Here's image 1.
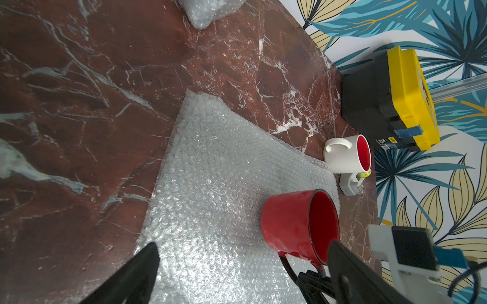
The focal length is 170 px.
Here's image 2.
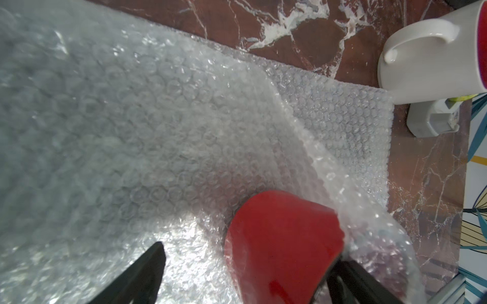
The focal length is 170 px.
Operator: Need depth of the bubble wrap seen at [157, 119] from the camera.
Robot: 11.8 centimeters
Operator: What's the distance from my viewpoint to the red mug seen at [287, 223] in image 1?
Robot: 23.2 centimeters
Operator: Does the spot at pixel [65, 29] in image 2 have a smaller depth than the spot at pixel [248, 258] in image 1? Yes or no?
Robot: yes
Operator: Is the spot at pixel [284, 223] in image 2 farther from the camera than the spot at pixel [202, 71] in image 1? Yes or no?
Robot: no
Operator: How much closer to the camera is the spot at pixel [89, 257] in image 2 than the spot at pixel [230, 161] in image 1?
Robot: 16.4 centimeters
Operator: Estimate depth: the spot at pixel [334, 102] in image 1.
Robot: 53.2 centimeters
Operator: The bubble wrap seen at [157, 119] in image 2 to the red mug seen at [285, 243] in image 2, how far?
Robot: 10.8 centimeters
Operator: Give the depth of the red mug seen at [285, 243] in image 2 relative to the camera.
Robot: 8.8 centimeters
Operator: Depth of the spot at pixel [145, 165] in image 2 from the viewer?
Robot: 11.6 centimeters
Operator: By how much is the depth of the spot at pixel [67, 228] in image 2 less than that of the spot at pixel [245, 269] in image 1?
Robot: 15.6 centimeters
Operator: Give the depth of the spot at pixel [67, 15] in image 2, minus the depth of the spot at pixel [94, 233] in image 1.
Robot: -6.9 centimeters
